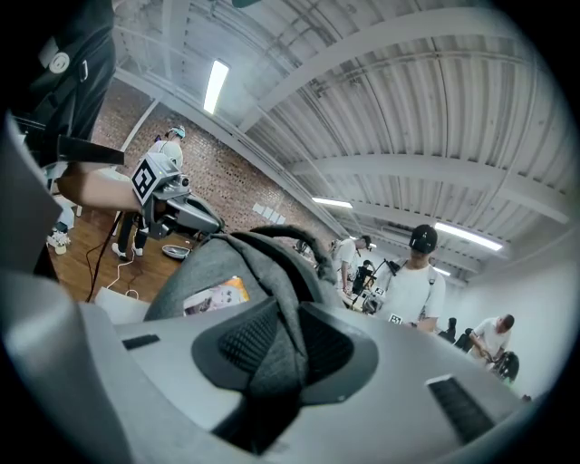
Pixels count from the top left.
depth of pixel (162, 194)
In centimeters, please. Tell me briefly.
The range from the camera to pixel (162, 194) is 18.4 cm.
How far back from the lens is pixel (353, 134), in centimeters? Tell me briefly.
Relative to the camera, pixel (353, 134) sits at a depth of 169.1 cm.
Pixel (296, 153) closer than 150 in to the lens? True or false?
True
